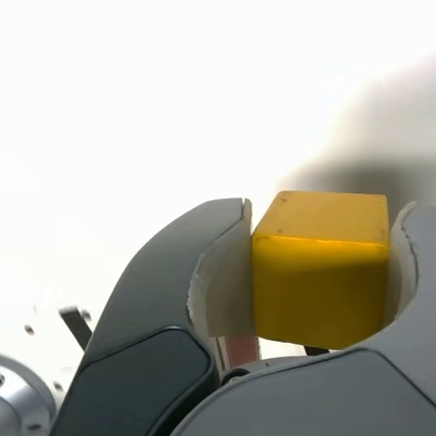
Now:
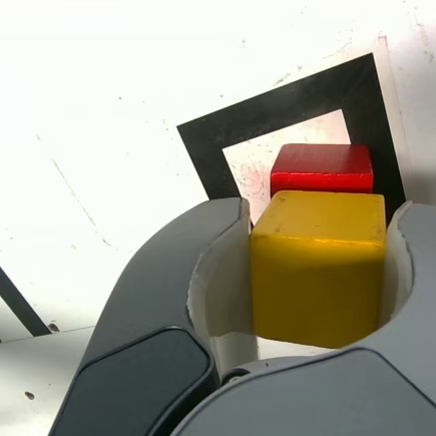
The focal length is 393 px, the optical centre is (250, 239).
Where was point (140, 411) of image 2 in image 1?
on the gripper
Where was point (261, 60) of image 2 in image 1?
hidden
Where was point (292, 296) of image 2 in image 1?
moved
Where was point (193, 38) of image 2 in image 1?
hidden
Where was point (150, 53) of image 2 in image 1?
hidden
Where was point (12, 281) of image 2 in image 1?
hidden
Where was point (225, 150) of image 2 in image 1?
hidden
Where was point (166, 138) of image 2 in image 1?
hidden
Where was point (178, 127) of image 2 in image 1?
hidden
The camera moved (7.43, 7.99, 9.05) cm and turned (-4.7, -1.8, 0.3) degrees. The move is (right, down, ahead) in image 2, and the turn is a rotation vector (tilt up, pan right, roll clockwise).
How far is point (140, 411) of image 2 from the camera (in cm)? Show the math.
Match in image 1: it moves with the camera, so can't triangulate
Depth ≈ 6.1 cm
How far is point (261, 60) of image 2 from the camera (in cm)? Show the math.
Match in image 1: hidden, so can't triangulate
Depth ≈ 17.4 cm
